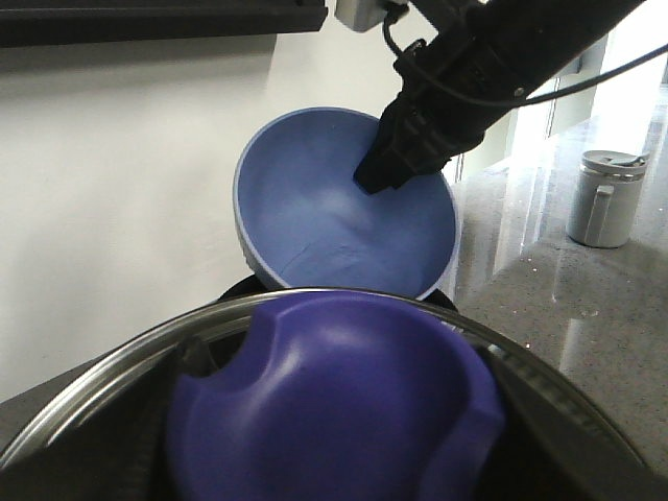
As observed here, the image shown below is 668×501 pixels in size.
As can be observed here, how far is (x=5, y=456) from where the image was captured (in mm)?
151

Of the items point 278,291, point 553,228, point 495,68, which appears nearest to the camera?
point 278,291

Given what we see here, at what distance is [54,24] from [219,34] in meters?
0.14

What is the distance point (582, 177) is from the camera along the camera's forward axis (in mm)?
744

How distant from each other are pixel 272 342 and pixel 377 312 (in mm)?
21

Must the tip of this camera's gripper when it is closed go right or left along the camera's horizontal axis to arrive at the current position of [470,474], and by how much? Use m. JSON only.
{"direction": "right", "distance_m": 0.022}

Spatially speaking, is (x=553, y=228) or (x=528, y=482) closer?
(x=528, y=482)

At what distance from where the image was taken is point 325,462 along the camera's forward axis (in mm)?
81

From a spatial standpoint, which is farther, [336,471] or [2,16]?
[2,16]

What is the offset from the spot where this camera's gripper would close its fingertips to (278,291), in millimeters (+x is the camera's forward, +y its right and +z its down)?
(151, -29, -1)

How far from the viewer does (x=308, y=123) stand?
36.1 centimetres

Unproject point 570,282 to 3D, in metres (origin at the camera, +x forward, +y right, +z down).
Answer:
(0.667, 0.303, 0.068)

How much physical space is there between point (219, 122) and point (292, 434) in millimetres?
497

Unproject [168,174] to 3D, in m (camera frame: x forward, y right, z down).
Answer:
(0.516, -0.166, -0.055)

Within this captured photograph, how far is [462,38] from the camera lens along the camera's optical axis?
0.987 feet

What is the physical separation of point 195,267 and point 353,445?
518 millimetres

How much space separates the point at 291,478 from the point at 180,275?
0.51m

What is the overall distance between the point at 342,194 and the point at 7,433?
340mm

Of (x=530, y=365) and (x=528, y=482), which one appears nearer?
(x=528, y=482)

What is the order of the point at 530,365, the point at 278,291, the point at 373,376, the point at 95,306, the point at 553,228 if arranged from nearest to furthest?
1. the point at 373,376
2. the point at 530,365
3. the point at 278,291
4. the point at 95,306
5. the point at 553,228

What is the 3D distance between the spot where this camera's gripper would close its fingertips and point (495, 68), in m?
0.23

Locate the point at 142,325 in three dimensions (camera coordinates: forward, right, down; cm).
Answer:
(54.7, -20.3, 10.1)

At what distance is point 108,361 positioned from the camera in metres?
0.18

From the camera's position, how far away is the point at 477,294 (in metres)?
0.64

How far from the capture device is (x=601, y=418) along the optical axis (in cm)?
18.0

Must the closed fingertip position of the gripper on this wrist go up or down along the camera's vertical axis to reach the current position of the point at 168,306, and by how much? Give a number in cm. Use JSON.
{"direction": "down", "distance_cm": 5.1}

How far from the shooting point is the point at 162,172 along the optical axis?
0.51 m
